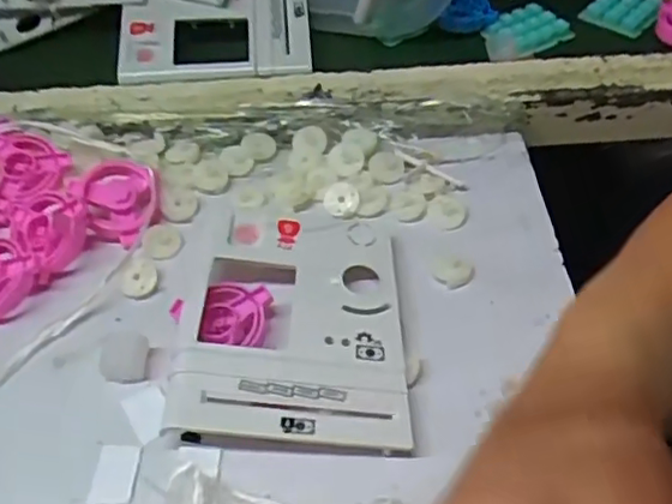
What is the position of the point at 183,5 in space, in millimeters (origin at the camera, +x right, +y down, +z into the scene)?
(-118, -191, 558)

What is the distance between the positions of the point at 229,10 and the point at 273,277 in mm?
255

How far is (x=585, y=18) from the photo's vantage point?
22.84 inches

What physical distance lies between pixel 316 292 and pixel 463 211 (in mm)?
112

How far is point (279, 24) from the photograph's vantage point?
1.782 feet

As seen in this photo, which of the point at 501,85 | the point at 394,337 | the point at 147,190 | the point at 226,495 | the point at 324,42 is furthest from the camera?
the point at 324,42

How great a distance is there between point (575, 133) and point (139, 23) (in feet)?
1.108

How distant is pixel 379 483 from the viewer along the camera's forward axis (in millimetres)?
340

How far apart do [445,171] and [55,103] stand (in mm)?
278

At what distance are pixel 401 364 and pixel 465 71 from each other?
249 millimetres

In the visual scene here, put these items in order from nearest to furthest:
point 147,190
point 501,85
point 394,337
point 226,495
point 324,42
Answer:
point 226,495
point 394,337
point 147,190
point 501,85
point 324,42

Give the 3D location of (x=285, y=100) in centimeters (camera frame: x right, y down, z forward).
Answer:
(-3.6, -10.6, 50.6)

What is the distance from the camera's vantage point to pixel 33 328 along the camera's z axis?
40.4 cm

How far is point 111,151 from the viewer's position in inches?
18.61

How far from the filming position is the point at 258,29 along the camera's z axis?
0.545 meters

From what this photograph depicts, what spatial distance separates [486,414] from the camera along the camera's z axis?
1.193 feet

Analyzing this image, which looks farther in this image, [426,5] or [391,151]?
[426,5]

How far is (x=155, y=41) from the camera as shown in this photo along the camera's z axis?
54.3 cm

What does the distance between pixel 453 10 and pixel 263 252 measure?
27.0 cm

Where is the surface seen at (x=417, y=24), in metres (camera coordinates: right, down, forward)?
(0.062, -0.174, 0.551)

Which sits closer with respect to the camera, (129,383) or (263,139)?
(129,383)

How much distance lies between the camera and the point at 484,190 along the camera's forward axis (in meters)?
0.457

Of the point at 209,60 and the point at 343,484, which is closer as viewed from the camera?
the point at 343,484
